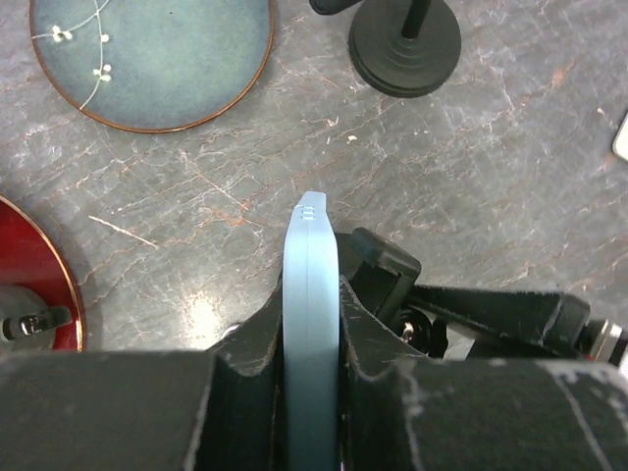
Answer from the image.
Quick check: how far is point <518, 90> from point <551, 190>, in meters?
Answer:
0.109m
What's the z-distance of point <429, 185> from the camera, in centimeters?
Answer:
37.8cm
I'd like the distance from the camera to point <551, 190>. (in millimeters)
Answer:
388mm
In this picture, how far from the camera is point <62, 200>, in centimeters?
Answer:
34.8cm
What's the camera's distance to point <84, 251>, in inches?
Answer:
13.6in
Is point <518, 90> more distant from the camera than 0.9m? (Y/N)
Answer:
N
